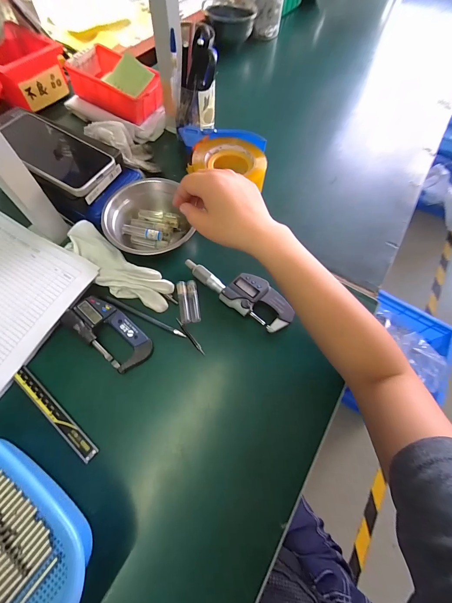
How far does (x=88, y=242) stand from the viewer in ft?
1.260

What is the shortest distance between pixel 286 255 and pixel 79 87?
49.4cm

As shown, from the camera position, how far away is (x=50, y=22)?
642mm

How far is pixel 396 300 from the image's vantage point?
89.5cm

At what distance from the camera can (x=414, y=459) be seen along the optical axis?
19.9 centimetres

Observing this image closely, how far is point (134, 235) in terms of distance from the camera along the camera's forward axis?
1.300 feet

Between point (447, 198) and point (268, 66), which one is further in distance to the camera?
point (447, 198)

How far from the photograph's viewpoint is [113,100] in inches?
18.80

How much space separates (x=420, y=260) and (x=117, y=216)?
4.416 feet

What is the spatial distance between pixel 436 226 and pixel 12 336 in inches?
58.66

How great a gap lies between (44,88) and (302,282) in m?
0.589

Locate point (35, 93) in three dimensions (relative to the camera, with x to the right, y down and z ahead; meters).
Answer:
(-0.340, -0.371, 0.486)

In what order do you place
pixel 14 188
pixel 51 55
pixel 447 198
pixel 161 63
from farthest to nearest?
pixel 447 198
pixel 51 55
pixel 161 63
pixel 14 188

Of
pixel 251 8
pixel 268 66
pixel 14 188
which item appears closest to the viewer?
pixel 14 188

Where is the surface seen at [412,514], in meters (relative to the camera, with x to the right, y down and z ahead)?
(0.129, 0.148, 0.189)

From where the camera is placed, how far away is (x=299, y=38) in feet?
2.765

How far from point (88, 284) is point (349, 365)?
1.070 ft

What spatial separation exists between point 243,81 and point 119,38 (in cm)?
30.4

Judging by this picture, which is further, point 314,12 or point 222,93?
point 314,12

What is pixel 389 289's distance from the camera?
1315 mm

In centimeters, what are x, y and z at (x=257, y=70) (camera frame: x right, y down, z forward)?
(8.1, -59.7, 70.4)

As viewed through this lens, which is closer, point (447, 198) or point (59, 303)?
point (59, 303)

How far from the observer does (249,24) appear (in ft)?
1.963
